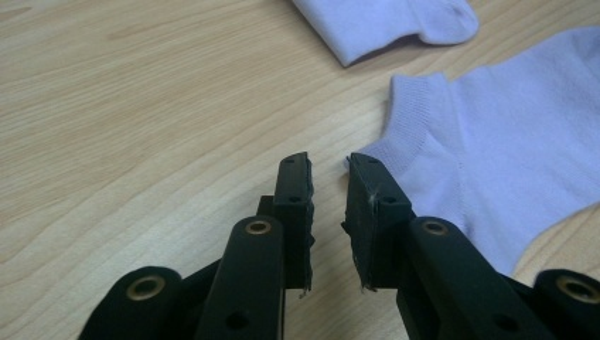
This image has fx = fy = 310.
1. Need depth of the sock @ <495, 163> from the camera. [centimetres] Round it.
14 centimeters
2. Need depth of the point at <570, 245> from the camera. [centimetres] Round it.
12 centimeters
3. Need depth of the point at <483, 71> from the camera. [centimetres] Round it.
16 centimeters
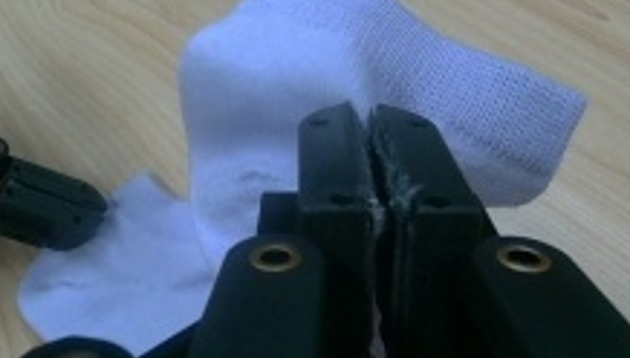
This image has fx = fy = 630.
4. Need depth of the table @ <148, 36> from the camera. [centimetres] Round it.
33 centimeters
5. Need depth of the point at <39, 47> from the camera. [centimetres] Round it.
33 centimeters
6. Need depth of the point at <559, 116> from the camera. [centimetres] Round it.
11 centimeters
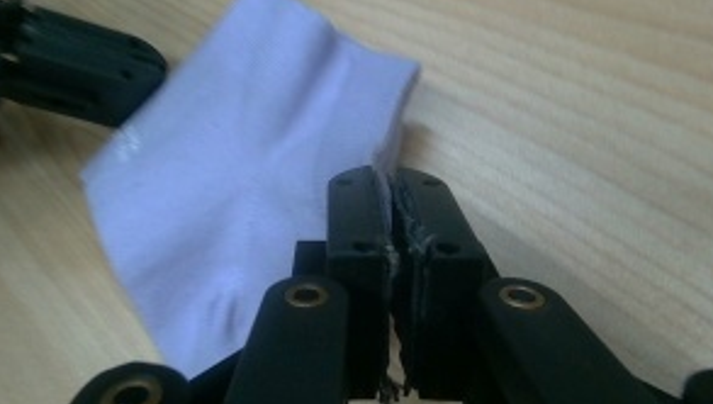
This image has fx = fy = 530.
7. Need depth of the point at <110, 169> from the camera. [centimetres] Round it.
15 centimeters
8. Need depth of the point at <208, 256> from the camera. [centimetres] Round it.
12 centimeters
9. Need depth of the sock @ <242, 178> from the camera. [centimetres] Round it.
12 centimeters
